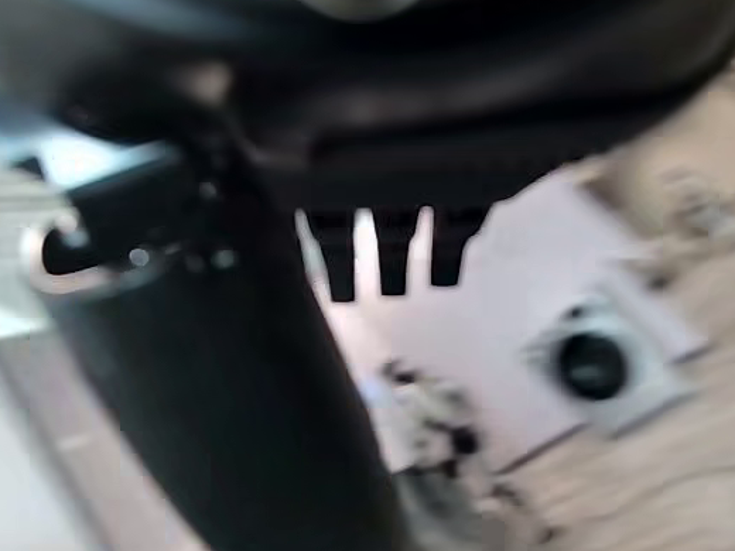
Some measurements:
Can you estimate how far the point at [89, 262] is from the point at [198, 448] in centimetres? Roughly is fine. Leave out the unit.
3
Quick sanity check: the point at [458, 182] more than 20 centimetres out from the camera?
No.
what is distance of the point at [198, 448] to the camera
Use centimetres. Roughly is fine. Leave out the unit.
7
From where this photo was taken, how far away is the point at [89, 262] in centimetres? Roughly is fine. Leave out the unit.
6
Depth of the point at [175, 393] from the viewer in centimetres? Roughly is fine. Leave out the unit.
7
